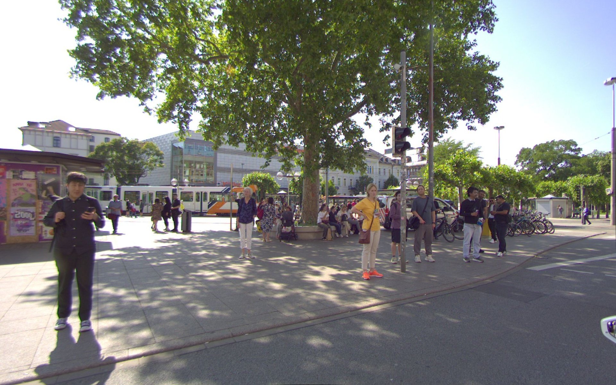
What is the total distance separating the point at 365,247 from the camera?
6.08 meters

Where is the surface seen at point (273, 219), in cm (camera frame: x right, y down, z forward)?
(-152, 100, 1314)

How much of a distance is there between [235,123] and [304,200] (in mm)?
5637

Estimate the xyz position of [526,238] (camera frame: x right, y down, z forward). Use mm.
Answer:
(8490, 1665, 12416)

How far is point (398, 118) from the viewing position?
6.78 metres

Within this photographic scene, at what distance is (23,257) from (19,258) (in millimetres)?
366

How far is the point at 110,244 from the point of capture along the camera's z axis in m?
9.86

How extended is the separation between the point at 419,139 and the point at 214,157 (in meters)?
52.7

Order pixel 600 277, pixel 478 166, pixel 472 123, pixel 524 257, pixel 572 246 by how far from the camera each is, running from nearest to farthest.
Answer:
1. pixel 600 277
2. pixel 524 257
3. pixel 572 246
4. pixel 472 123
5. pixel 478 166

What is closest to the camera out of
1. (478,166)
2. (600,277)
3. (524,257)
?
(600,277)

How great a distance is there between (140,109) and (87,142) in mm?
74034

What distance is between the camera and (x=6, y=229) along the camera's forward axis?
9939mm

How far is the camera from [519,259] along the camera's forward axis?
7.93 meters

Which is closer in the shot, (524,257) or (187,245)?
(524,257)

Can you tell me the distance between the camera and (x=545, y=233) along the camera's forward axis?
15.3m

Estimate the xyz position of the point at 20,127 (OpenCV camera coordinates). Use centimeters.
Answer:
(-6129, -1359, 6665)

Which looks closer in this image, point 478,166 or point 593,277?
point 593,277

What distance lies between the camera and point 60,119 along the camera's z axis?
74163 mm

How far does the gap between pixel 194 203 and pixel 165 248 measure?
96.2 ft

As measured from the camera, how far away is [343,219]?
13576mm

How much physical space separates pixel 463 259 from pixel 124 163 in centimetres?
5980

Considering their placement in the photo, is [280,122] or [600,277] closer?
[600,277]

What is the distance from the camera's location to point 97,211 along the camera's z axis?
3817mm
